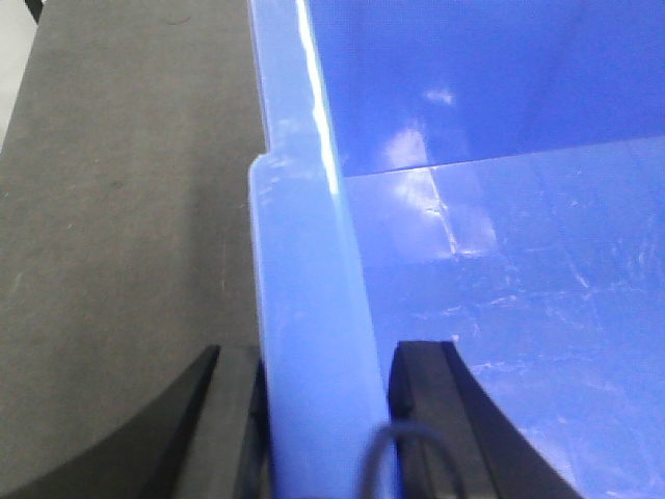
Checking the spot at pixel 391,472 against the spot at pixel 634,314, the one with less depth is the spot at pixel 391,472.
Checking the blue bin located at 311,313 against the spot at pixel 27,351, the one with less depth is the blue bin located at 311,313.
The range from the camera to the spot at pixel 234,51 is 66 centimetres.
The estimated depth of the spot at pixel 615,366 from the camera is 27 centimetres.
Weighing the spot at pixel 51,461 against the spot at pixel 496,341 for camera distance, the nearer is the spot at pixel 496,341.
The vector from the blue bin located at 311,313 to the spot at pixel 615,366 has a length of 24 centimetres.
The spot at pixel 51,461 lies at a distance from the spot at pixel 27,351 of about 10 centimetres.
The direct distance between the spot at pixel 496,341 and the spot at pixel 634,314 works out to 8 centimetres.
